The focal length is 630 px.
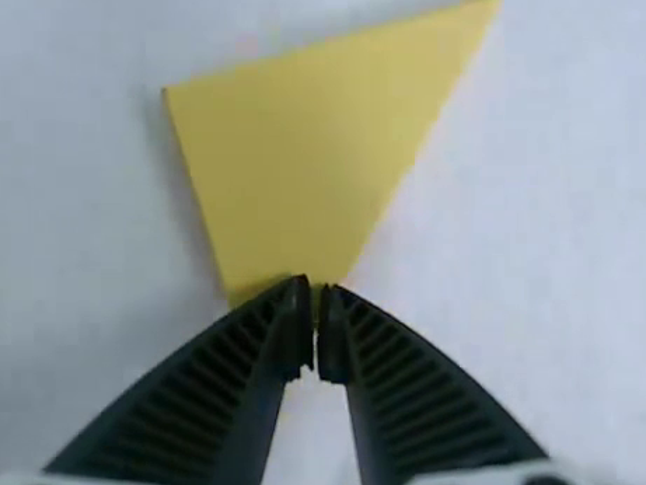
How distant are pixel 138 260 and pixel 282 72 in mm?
51

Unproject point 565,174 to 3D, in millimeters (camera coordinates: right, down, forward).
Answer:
(53, -15, 136)

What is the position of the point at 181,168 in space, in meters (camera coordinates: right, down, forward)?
(-0.030, -0.016, 0.136)

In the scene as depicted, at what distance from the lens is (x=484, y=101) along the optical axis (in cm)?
13.4

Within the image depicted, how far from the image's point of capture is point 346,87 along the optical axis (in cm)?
13.0

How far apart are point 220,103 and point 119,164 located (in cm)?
2.6

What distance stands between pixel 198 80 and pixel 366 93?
0.115 feet

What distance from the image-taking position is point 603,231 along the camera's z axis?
0.451 ft

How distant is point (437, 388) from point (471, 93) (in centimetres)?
6.7

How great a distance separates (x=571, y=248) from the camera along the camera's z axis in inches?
5.44

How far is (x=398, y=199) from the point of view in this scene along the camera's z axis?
0.137m

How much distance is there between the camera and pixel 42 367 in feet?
0.465

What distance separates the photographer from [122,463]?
0.086m

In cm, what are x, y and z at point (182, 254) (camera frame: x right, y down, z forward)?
(-3.0, 0.3, 13.8)

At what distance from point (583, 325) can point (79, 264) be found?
11.1cm

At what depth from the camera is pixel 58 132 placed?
135mm

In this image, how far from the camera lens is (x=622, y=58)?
0.133 m

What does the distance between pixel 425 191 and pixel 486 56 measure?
0.104ft
